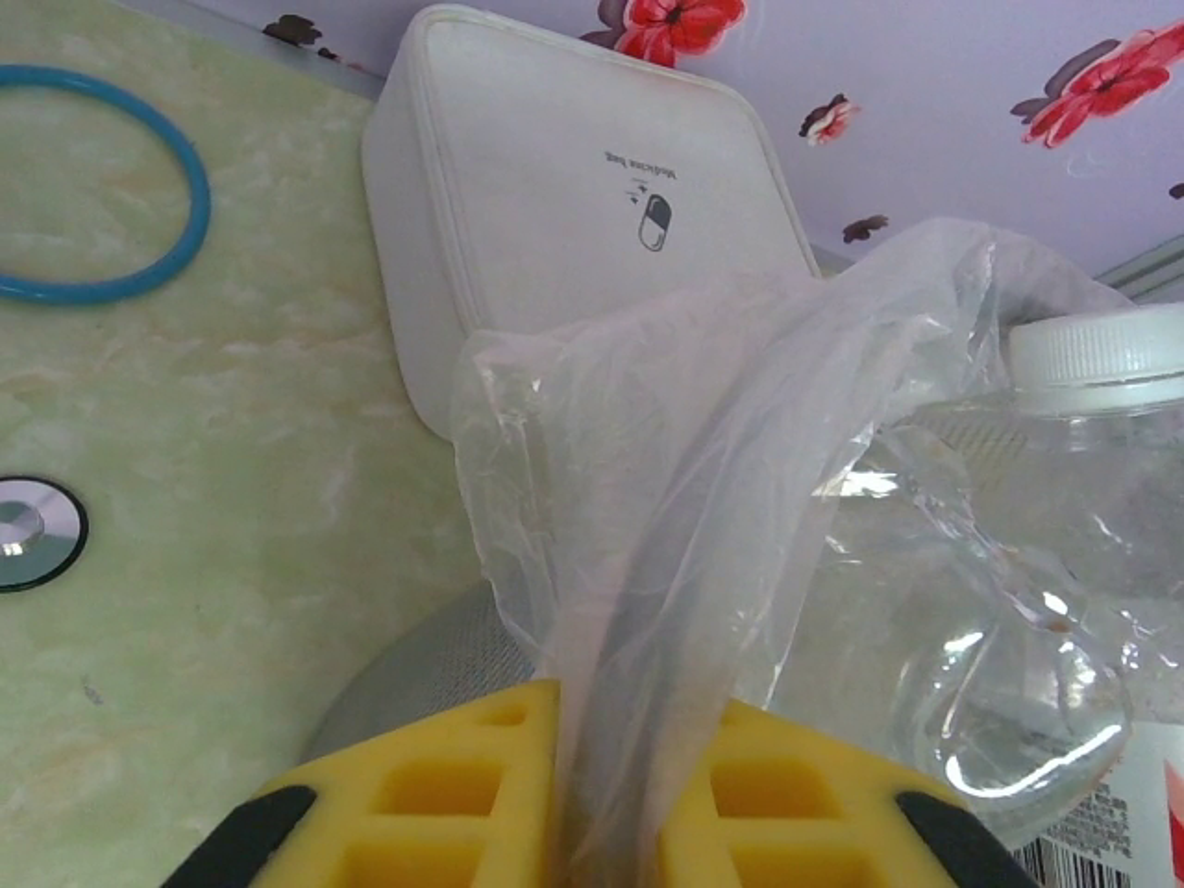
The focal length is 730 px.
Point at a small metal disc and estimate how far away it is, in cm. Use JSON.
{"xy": [30, 533], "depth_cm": 27.4}
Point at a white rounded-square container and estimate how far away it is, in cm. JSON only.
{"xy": [576, 204], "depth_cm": 37.4}
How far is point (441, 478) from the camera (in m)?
0.380
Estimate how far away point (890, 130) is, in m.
0.554
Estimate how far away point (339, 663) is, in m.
0.323
